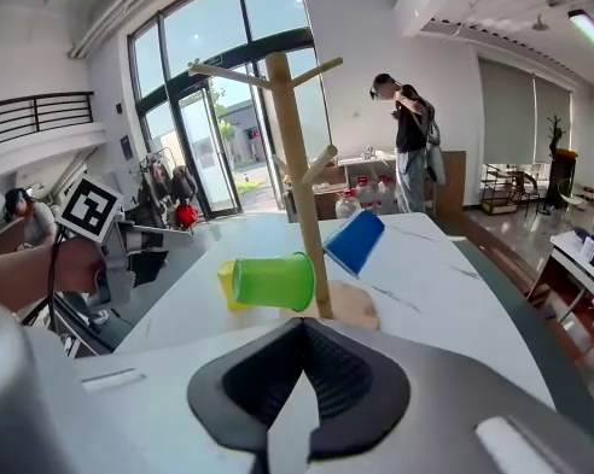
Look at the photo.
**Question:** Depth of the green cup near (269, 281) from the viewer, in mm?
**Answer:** approx. 179 mm

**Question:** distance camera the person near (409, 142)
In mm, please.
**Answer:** approx. 1309 mm

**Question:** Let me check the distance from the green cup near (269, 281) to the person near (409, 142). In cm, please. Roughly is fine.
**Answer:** approx. 174 cm

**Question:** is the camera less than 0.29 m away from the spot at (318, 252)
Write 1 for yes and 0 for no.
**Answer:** 1

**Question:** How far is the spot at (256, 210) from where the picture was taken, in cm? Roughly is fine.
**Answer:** approx. 331 cm

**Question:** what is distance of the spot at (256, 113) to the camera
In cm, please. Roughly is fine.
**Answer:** approx. 244 cm

